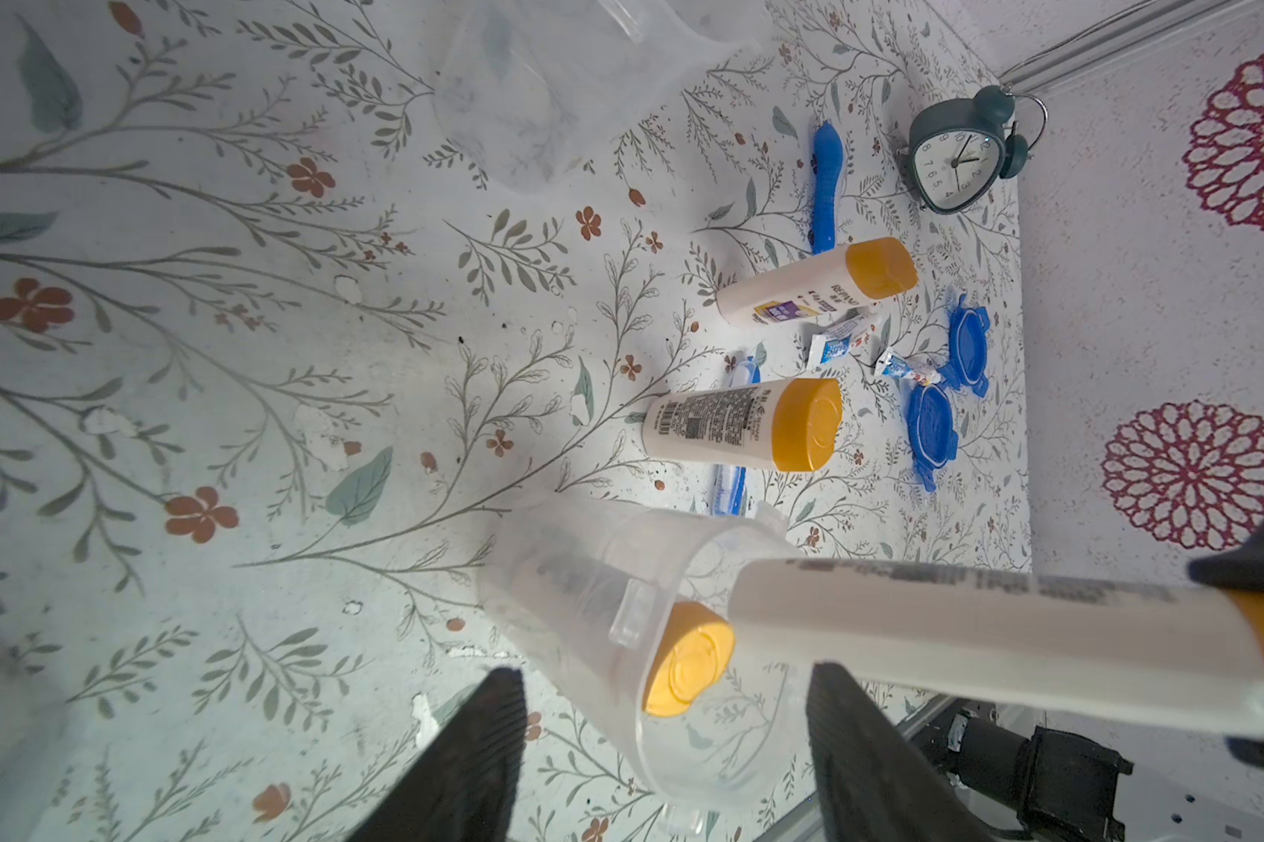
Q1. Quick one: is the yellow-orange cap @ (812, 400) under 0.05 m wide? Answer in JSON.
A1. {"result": true}

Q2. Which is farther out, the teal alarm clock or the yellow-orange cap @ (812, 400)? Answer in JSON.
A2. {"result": "teal alarm clock"}

